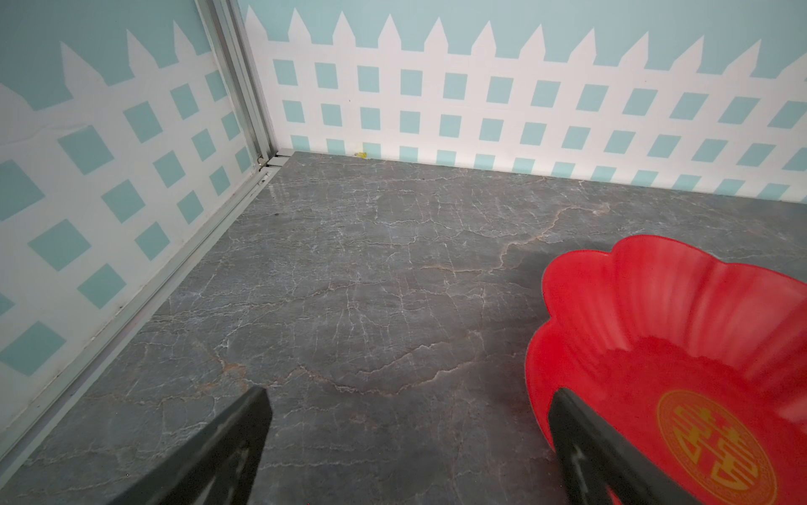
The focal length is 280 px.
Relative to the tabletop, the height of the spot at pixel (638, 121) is 2.5 inches.
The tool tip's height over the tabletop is 4.0 inches.
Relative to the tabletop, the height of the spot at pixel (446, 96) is 3.0 inches.
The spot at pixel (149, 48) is 5.3 inches above the tabletop.
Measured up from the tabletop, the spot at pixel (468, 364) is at 0.0 inches.
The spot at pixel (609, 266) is 1.8 inches above the tabletop.
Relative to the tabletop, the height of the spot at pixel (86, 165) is 2.9 inches.
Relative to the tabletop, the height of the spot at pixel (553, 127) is 1.8 inches.
